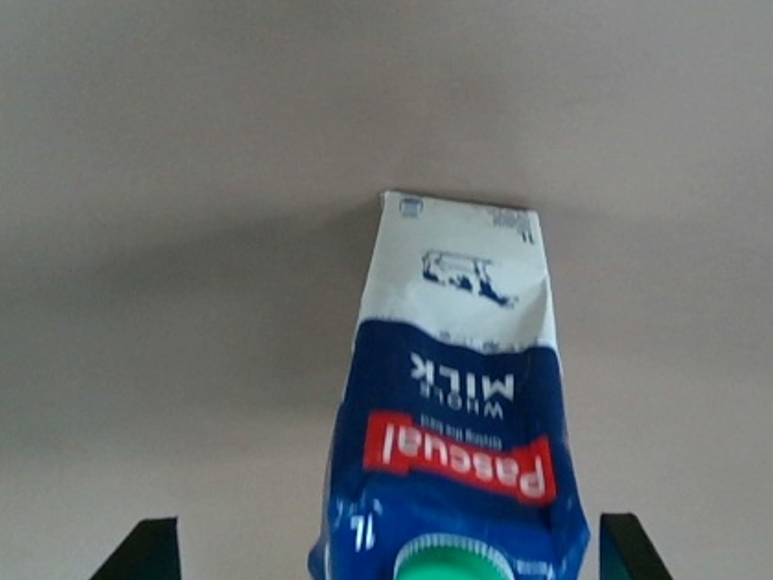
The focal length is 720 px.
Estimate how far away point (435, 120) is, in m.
0.33
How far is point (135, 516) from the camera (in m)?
0.44
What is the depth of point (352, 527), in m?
0.18
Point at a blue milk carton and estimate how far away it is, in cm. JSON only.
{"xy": [446, 555], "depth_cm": 17.8}
